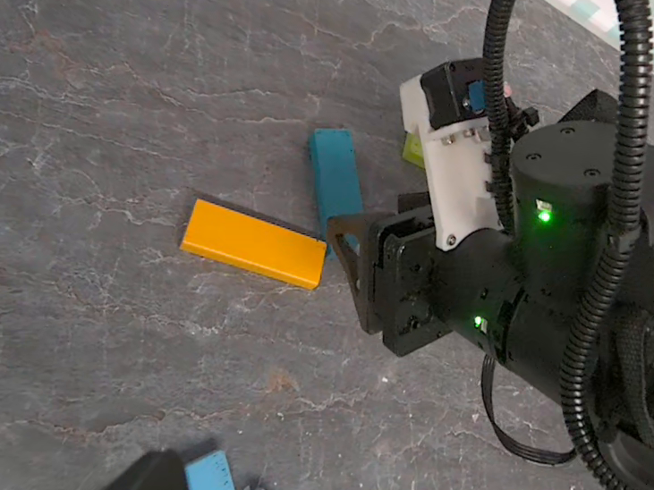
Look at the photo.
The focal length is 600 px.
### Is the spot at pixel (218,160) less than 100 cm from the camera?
Yes.

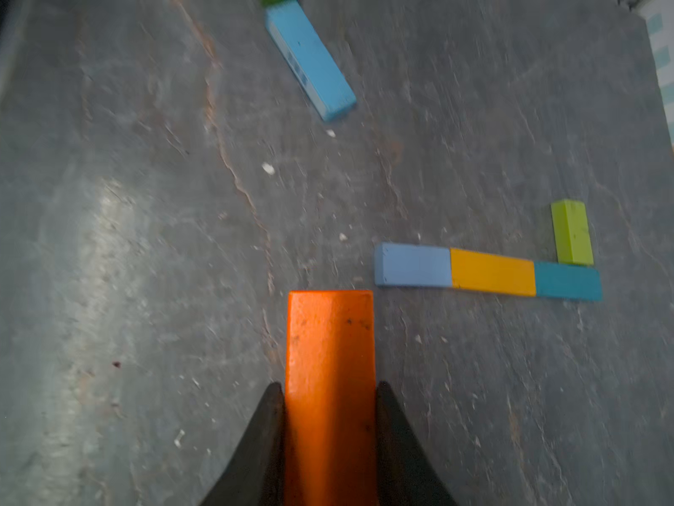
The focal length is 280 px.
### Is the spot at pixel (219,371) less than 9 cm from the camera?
No.

